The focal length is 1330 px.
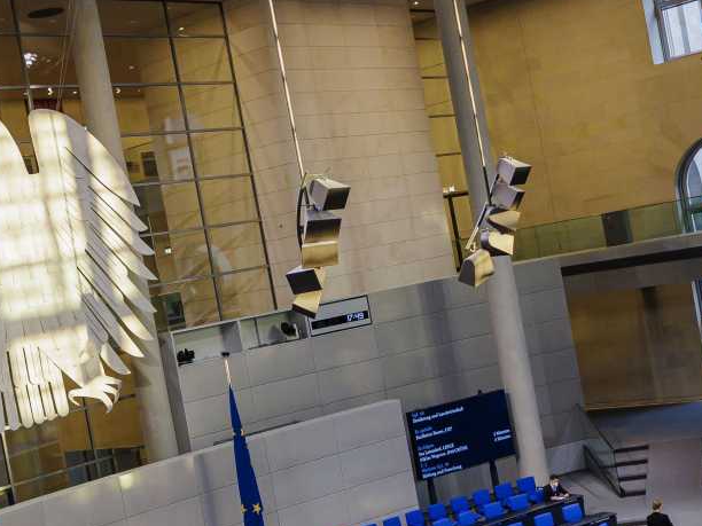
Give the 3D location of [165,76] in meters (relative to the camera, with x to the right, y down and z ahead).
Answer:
(-2.94, -2.94, 21.13)

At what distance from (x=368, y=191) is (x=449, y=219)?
3122 mm

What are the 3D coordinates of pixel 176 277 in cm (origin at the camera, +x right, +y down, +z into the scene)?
(-271, 23, 2053)

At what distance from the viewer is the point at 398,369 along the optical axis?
73.6 ft

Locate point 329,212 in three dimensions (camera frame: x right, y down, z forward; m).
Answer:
(-0.20, -0.45, 12.17)

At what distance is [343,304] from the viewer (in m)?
21.7

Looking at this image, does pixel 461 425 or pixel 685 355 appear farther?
pixel 685 355

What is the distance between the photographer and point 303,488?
19.0 m

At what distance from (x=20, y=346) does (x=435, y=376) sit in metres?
10.9

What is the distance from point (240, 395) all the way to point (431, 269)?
5.37 meters

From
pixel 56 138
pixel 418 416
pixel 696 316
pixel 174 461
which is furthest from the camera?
pixel 696 316

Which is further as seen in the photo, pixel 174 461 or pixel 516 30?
pixel 516 30

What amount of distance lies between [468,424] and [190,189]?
18.7ft

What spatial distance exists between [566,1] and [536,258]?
18.2ft

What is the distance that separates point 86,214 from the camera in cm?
1347

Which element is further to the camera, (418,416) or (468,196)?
(468,196)

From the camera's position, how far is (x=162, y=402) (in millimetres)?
18023

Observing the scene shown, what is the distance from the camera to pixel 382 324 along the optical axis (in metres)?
22.3

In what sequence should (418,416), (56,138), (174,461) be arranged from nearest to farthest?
(56,138), (174,461), (418,416)

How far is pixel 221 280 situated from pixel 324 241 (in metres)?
9.24

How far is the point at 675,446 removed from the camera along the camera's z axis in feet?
77.8

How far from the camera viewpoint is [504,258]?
21110mm

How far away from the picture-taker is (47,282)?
13182 mm
